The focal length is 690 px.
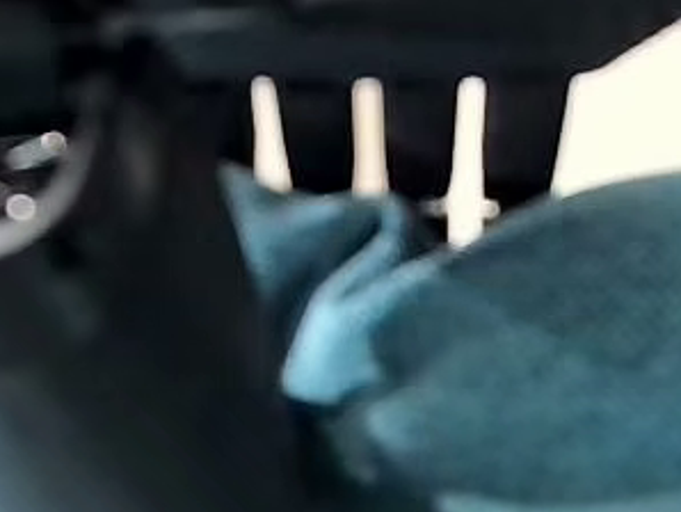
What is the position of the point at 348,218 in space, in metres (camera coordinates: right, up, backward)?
(0.002, 0.006, -0.117)

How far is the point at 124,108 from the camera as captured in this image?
0.217 feet

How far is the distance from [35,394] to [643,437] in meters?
0.084

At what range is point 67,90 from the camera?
66 mm

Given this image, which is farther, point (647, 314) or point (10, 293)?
point (647, 314)

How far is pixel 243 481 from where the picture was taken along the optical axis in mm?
92

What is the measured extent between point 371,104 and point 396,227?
0.071 feet

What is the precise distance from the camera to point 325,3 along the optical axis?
0.061 metres

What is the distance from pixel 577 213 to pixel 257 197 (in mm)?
53

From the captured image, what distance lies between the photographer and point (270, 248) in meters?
0.114

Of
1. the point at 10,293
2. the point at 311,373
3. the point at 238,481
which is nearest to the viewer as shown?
the point at 10,293

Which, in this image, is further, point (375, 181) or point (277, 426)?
point (375, 181)

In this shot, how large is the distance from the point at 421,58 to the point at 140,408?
0.047 metres

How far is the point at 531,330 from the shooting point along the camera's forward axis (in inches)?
4.18

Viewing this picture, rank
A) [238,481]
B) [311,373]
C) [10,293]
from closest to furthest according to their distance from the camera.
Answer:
[10,293], [238,481], [311,373]

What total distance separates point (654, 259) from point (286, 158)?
0.209 feet

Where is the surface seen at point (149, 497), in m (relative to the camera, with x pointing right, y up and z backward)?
(-0.022, -0.028, -0.083)

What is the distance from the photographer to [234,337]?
0.083 meters

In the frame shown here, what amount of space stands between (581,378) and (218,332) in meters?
0.057

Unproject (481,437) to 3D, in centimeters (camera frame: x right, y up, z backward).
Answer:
(2.2, -2.8, -10.7)

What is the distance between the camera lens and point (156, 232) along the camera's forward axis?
2.76 inches

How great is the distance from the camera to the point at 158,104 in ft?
0.226

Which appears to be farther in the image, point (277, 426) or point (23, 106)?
point (277, 426)
